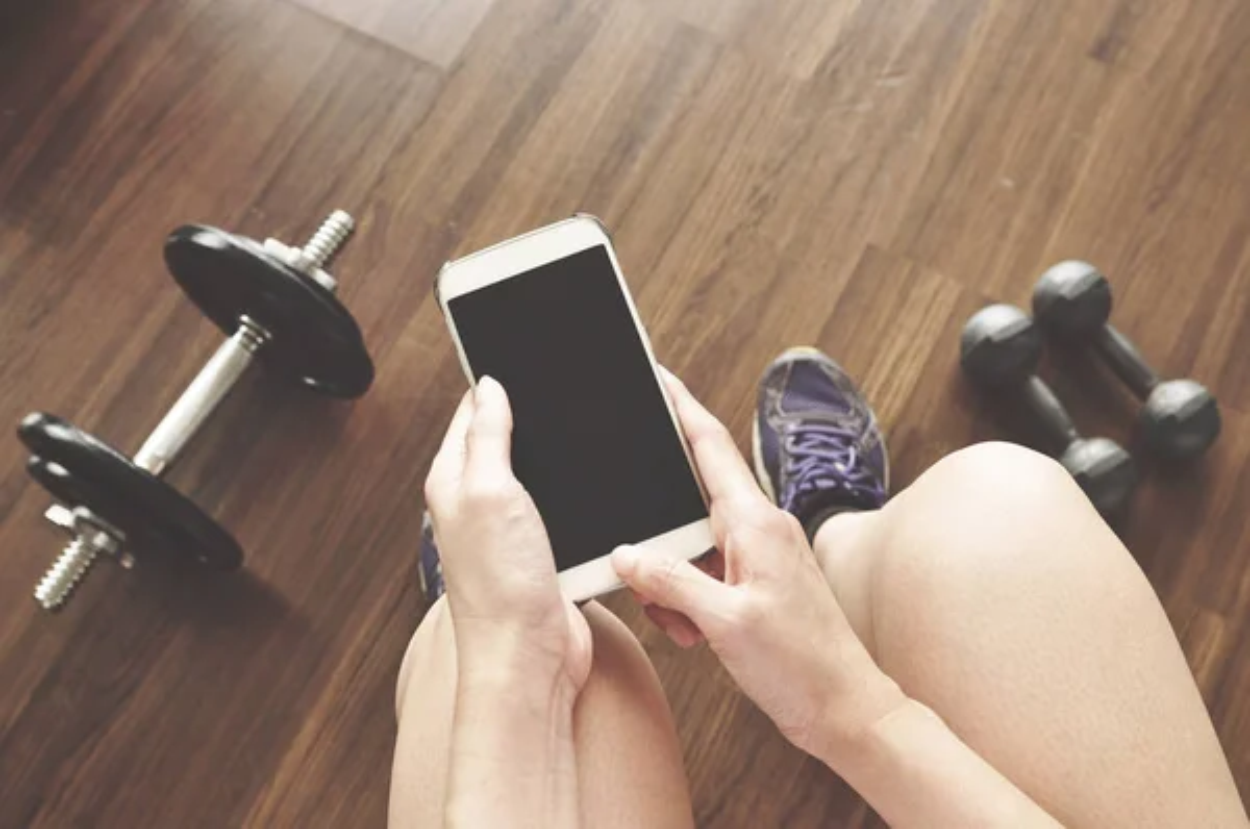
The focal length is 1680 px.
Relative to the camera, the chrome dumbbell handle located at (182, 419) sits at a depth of 123 cm.
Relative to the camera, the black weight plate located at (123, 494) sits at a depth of 116 cm.
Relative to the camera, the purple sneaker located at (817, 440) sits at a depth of 130 cm.
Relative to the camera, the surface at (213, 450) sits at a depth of 133 cm.
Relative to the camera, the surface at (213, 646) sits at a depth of 130 cm.
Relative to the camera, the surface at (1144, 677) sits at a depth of 97 cm.
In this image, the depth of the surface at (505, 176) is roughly 139 cm.
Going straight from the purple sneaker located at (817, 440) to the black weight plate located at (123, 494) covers 52 cm.
